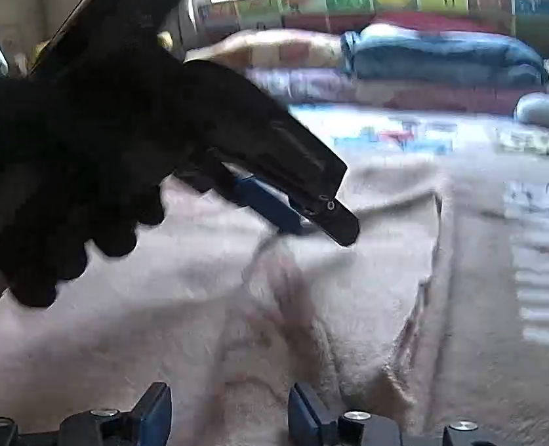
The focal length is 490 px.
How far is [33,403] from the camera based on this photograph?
0.176 metres

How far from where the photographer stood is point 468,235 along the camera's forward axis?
0.346 metres

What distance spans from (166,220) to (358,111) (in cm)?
87.2

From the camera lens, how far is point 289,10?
5.621 ft

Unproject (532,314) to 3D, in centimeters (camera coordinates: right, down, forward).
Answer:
(14.0, 4.5, 23.4)

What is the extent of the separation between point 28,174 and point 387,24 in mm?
1607

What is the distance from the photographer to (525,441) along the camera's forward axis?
14.8 cm

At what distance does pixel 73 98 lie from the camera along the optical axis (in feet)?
0.524

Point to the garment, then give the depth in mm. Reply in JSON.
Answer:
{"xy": [105, 329], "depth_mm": 228}

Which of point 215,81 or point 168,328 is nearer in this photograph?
point 215,81

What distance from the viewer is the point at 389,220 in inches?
12.35

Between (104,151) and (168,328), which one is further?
(168,328)

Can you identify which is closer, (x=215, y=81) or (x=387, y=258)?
(x=215, y=81)

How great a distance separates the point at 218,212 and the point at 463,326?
0.227m

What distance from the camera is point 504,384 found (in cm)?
18.1

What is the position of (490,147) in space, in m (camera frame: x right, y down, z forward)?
(0.324, -0.119, 0.680)

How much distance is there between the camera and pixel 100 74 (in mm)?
162

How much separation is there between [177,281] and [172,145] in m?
0.108
